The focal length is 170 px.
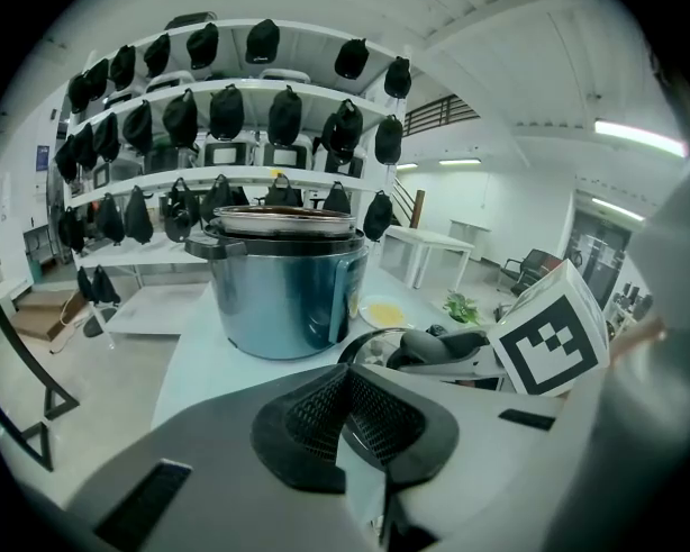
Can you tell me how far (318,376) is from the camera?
8.6 cm

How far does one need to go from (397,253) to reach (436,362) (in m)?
1.811

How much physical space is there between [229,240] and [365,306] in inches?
13.35

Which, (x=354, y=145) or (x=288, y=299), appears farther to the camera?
(x=354, y=145)

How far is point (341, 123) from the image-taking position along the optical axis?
23.03 inches

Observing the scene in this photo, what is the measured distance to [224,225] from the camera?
0.162m

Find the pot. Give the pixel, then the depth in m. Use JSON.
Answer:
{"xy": [284, 292], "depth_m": 0.181}

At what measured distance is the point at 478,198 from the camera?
3.079m

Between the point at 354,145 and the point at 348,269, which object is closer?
the point at 348,269

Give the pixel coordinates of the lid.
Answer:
(375, 347)

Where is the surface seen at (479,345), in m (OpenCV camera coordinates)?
(0.154, 0.079, 0.156)

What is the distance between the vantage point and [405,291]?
531mm

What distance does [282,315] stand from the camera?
0.193m

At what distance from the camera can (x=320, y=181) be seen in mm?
736

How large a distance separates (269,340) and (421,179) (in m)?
5.504

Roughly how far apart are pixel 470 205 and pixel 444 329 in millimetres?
4425

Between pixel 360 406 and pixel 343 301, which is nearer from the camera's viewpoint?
pixel 360 406

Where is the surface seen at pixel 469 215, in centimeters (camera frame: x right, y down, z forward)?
(287.2, -142.7, 332.4)

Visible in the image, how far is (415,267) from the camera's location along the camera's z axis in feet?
4.163
